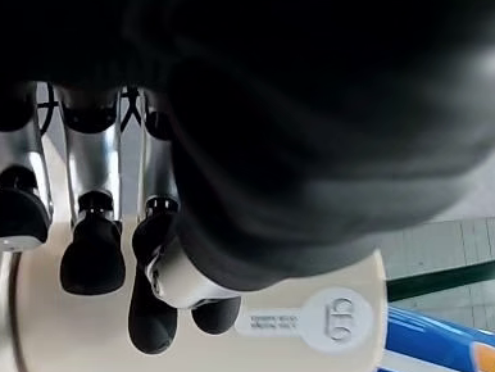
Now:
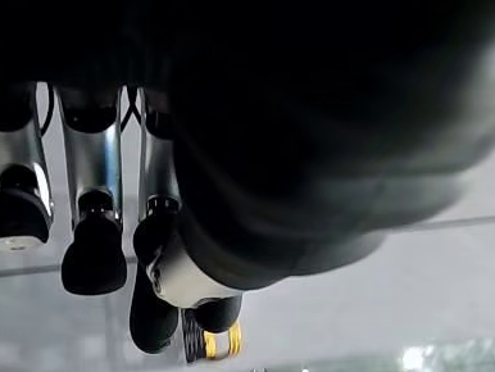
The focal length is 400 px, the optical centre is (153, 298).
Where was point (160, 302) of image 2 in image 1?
on the gripper
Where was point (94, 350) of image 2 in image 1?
hidden
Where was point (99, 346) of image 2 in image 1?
hidden
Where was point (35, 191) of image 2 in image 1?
on the gripper
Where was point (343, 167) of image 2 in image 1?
on the gripper
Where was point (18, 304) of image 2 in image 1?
hidden
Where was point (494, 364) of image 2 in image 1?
out of view
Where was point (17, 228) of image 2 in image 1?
on the gripper
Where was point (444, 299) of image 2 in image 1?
out of view
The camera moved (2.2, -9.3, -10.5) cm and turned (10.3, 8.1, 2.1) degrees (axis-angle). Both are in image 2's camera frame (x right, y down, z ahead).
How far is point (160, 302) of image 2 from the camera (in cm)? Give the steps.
In image 1: it moves with the camera, so can't triangulate
Depth ≈ 12.5 cm
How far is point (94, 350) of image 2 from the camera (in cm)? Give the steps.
In image 1: hidden, so can't triangulate
Depth ≈ 63.7 cm
